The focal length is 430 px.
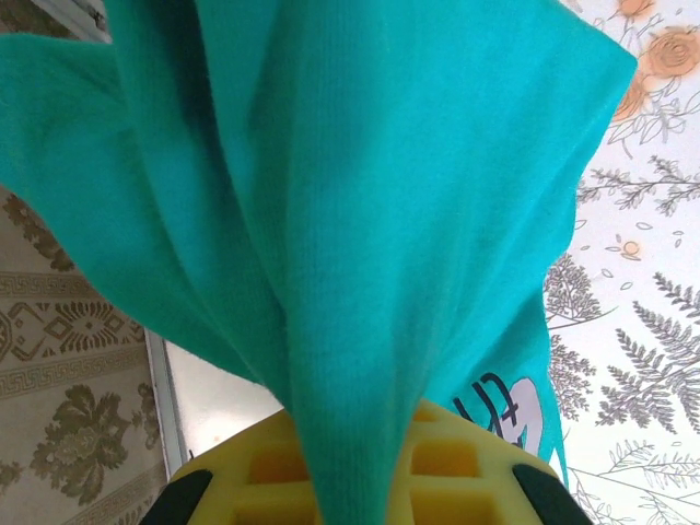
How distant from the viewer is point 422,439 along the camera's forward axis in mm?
72

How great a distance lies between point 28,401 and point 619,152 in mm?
358

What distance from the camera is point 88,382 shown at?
26.9 centimetres

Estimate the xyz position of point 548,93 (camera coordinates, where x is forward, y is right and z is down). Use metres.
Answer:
(0.097, 0.045, -0.039)

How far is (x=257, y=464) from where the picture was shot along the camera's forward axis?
0.069 metres

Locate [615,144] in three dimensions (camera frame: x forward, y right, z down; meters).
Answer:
(0.245, 0.152, -0.069)

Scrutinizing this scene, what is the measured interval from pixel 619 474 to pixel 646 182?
164 mm

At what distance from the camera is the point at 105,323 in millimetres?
295

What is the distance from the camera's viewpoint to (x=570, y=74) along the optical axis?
99mm

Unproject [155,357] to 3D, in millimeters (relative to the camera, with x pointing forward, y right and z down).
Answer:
(319, -149, 71)

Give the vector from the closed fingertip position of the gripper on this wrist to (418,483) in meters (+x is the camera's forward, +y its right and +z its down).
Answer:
(-0.034, 0.007, -0.003)

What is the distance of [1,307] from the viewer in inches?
8.83

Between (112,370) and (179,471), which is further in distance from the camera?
(112,370)

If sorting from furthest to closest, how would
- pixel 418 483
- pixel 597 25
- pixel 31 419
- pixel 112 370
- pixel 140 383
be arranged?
1. pixel 140 383
2. pixel 112 370
3. pixel 597 25
4. pixel 31 419
5. pixel 418 483

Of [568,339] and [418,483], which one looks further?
[568,339]

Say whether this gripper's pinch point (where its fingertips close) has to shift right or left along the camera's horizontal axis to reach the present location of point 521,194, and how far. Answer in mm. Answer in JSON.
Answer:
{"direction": "right", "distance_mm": 37}

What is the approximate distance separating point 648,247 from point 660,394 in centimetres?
8.1

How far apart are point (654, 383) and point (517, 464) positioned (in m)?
0.222

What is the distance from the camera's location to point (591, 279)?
241 millimetres

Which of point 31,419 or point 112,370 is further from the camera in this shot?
point 112,370

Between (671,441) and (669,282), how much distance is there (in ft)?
0.282

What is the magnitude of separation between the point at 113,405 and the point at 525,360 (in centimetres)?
27.9

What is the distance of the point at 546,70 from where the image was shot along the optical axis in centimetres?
9.6

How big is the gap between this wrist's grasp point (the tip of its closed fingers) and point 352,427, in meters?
0.040

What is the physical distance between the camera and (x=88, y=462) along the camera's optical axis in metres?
0.257

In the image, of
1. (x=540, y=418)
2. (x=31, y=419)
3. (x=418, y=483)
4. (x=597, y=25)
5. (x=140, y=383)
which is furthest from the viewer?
(x=140, y=383)

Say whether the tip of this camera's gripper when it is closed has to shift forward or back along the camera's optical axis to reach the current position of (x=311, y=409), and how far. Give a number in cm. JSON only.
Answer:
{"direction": "back", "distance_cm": 3.7}
